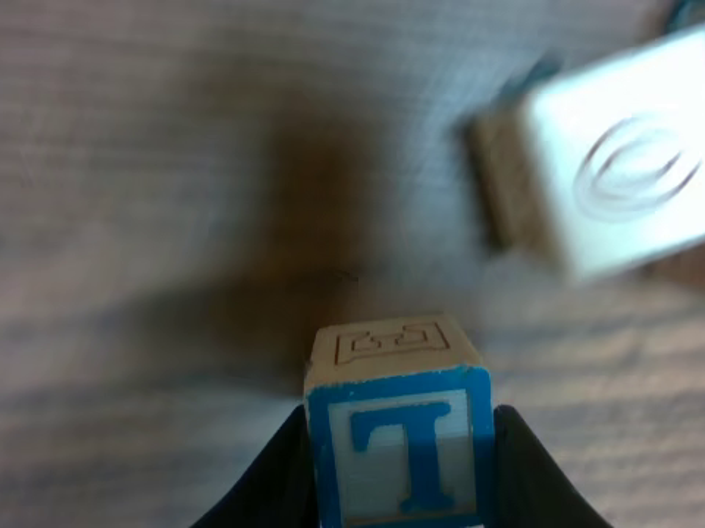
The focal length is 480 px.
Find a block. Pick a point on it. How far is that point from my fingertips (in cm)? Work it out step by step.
Where the fingertips would meet: pixel (393, 433), depth: about 9.5 cm
Block: pixel (398, 380), depth: about 7.5 cm
Forward = object depth - fingertip depth = 7.5 - 9.5 = -2.0 cm
Right of the fingertips: about 0.1 cm
Down from the fingertips: about -1.6 cm
Distance = sqrt(forward^2 + right^2 + down^2) = sqrt((-2.0)^2 + 0.1^2 + (-1.6)^2) = 2.6 cm
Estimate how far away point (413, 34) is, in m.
0.09
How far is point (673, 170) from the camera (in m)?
0.07
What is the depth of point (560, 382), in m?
0.11
